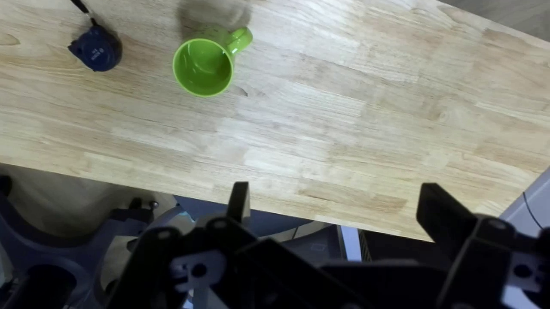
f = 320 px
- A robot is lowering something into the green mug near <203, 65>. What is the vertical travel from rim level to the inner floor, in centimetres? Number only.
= 8.5
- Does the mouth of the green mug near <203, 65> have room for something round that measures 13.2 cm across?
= no
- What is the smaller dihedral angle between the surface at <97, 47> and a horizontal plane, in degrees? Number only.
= 4
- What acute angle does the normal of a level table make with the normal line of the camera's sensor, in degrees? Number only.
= 35
